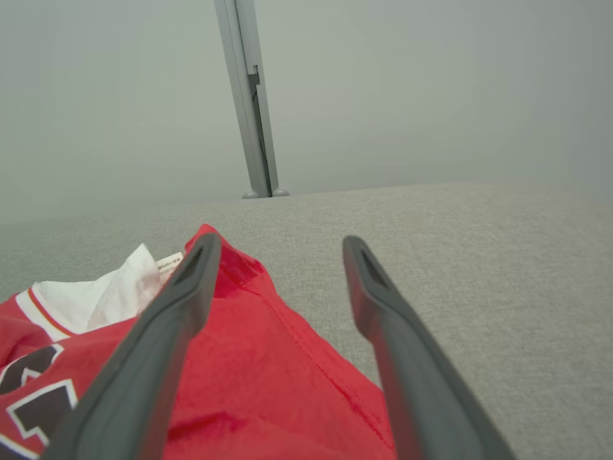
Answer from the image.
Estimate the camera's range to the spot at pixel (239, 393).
16.7 cm.

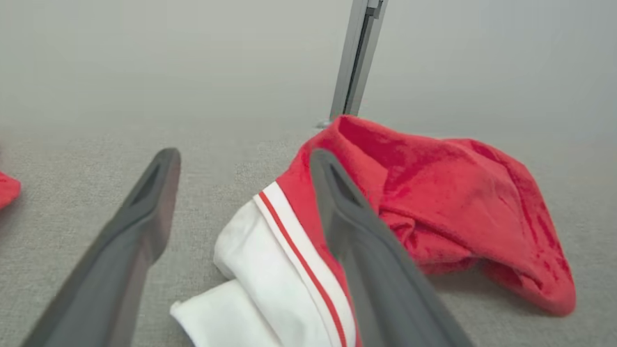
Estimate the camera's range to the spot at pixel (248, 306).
17.1 cm.

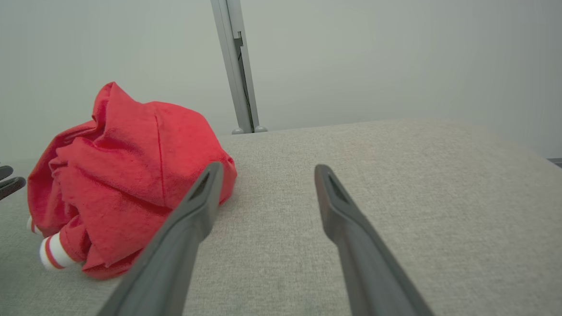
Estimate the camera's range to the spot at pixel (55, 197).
18.3 cm.

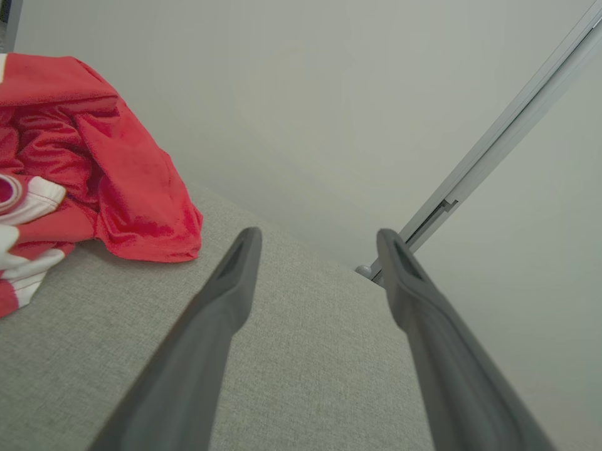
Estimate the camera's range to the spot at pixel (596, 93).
52.6 cm.

